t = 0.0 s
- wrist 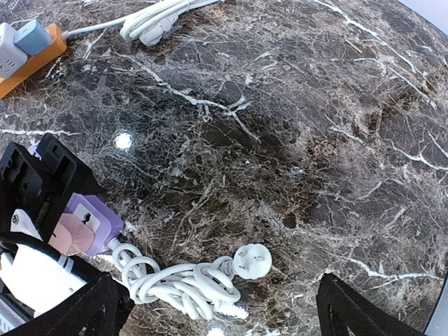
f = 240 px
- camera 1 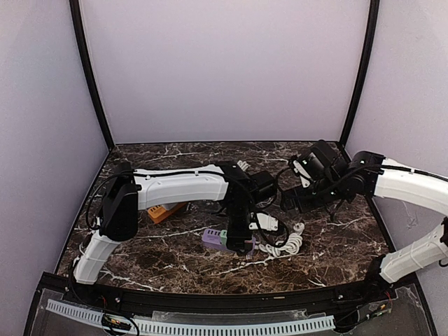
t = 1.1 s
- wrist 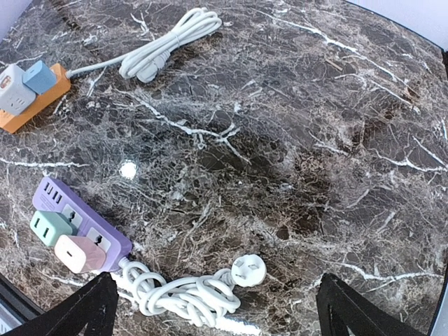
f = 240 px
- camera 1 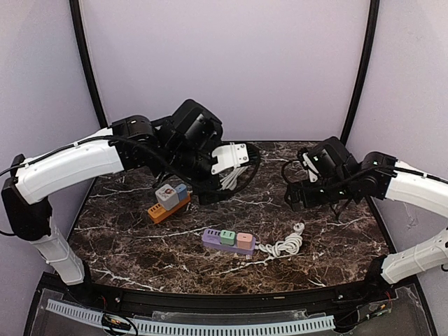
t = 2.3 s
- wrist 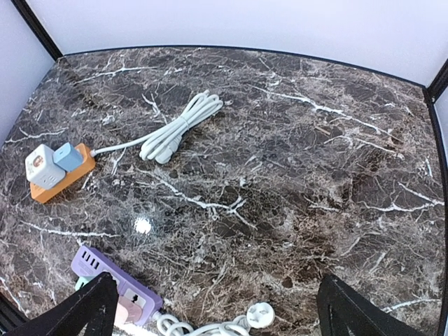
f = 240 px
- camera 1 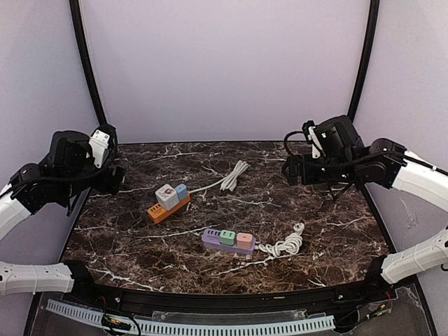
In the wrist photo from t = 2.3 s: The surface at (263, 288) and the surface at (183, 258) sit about 0.124 metres from each other.
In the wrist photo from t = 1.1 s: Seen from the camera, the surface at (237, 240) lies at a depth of 0.269 metres.
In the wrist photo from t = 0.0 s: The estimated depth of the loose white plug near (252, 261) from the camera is 0.199 metres.
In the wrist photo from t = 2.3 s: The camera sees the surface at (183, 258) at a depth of 0.338 metres.
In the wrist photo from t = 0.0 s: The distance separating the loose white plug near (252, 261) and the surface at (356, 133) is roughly 0.196 metres.
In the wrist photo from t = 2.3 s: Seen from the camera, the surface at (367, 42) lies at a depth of 0.416 metres.
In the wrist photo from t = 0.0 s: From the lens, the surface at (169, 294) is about 0.206 metres away.
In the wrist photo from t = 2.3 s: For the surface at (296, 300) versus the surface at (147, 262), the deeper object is the surface at (147, 262).
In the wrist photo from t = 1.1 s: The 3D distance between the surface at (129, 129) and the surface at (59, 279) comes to 0.241 metres.
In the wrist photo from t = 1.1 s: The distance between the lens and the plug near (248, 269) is 0.219 metres.
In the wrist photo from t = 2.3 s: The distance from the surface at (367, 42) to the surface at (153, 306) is 0.648 metres.
